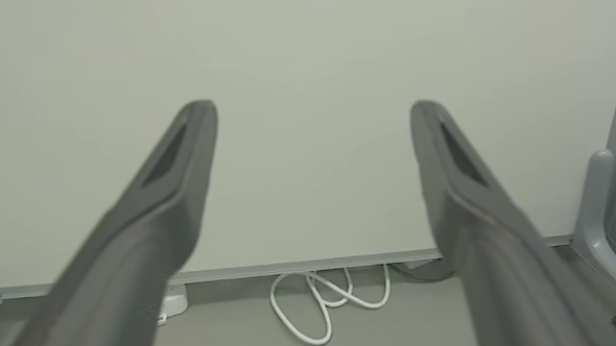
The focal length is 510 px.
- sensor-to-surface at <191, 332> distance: 32.3 inches
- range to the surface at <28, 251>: 30.0 inches
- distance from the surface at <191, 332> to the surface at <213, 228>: 6.5 inches
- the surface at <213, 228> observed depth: 30.6 inches
